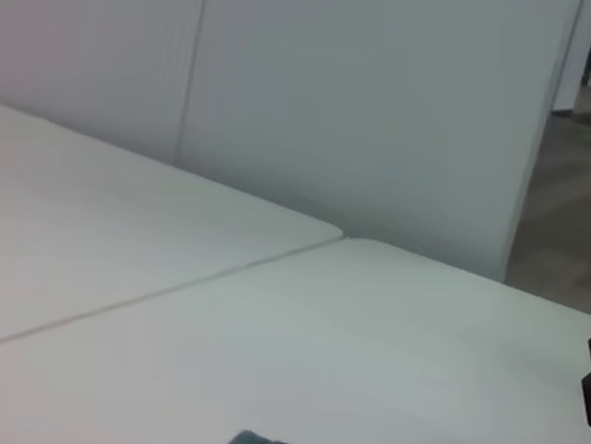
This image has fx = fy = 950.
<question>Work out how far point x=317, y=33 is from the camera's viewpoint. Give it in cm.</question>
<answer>99.9 cm</answer>
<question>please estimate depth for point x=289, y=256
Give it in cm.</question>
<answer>81.5 cm</answer>
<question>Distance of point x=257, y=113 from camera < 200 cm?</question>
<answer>yes</answer>
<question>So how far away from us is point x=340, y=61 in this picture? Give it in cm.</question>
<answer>99.2 cm</answer>
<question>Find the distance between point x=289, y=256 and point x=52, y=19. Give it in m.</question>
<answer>0.505 m</answer>
